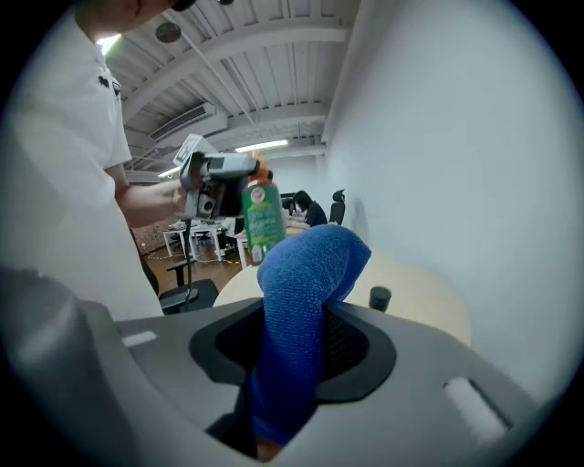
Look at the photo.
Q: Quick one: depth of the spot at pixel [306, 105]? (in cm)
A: 208.1 centimetres
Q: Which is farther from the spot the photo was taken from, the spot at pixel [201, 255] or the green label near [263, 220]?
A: the spot at pixel [201, 255]
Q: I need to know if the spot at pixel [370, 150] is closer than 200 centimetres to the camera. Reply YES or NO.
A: YES
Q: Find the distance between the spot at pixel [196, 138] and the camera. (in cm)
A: 18.3 centimetres
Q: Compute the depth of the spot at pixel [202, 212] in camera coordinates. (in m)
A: 0.204 metres
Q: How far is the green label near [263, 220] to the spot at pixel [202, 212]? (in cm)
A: 12.2 centimetres
